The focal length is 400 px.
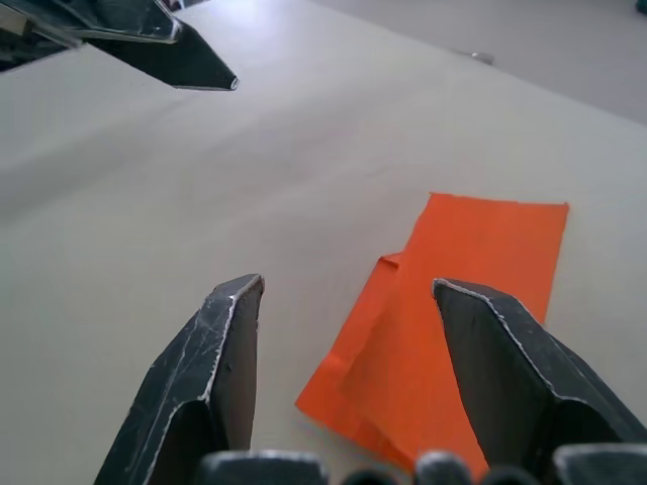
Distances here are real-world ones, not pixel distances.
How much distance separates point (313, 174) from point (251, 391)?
0.178 m

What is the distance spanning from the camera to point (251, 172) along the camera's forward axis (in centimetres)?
25.1

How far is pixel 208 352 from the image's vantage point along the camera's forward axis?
0.215 ft

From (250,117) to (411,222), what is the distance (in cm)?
15.8

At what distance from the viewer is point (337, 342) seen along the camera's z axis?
0.166m

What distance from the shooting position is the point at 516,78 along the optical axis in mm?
299

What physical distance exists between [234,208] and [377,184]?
3.32 inches

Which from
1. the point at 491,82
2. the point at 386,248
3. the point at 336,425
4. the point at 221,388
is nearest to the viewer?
the point at 221,388

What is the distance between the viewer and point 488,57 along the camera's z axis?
1.070 feet

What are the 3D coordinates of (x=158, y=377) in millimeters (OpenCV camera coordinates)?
(-26, 22, 62)

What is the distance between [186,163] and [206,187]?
3.4 centimetres

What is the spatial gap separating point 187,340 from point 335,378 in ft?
0.318

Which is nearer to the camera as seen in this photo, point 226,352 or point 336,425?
point 226,352

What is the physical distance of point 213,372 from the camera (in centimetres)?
6.2

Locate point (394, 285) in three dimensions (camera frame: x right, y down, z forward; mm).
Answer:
(32, 21, 182)

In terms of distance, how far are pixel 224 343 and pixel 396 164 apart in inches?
7.71

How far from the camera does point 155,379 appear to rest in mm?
62

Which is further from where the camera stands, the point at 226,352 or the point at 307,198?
the point at 307,198

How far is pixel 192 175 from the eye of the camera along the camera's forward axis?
25.6 centimetres

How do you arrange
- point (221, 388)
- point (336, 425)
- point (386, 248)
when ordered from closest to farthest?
point (221, 388) → point (336, 425) → point (386, 248)

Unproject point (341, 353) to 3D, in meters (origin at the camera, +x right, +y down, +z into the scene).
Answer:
(0.007, 0.046, 0.161)

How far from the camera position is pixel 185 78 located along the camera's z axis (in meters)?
0.161

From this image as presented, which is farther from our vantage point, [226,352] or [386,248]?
[386,248]
